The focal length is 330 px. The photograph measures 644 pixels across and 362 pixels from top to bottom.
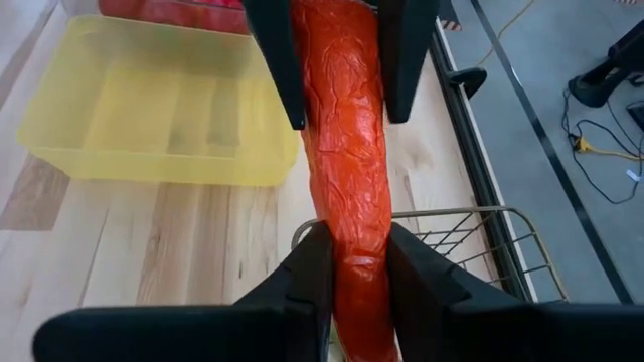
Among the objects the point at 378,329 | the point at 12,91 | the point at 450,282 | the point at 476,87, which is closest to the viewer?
the point at 450,282

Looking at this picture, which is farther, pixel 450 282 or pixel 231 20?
pixel 231 20

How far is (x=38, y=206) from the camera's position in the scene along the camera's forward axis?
0.323 metres

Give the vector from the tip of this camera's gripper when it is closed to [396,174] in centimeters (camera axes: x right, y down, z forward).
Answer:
(8.7, -3.0, 33.4)

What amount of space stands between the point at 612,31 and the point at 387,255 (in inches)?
164.70

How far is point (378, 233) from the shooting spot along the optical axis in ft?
0.308

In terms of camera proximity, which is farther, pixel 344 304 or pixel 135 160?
pixel 135 160

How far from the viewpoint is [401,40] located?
0.096 m

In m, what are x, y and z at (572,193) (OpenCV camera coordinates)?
(1.389, 0.060, 1.822)

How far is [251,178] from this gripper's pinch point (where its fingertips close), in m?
0.279

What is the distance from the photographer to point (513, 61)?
238.9 cm

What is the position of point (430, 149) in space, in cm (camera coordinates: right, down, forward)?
(15.4, -4.9, 47.9)

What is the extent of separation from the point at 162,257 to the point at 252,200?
10.9 cm

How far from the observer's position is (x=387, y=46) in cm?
10.3

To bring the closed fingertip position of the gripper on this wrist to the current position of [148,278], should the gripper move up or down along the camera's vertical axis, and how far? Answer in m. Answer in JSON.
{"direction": "down", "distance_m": 0.073}

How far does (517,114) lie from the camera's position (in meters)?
2.081

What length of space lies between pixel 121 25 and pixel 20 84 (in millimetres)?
136

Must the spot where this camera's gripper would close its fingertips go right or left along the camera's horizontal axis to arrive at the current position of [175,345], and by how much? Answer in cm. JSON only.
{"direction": "left", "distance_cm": 2.7}

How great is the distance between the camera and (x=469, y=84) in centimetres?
56.5

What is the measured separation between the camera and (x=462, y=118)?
20.10 inches

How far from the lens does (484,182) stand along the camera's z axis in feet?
1.483

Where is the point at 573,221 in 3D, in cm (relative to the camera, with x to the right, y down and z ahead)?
(131.3, 20.5, 171.5)

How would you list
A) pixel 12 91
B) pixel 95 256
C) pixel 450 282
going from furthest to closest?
pixel 12 91 > pixel 95 256 > pixel 450 282

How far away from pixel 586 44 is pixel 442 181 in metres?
3.323

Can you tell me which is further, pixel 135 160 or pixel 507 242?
pixel 507 242

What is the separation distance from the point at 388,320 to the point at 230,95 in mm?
413
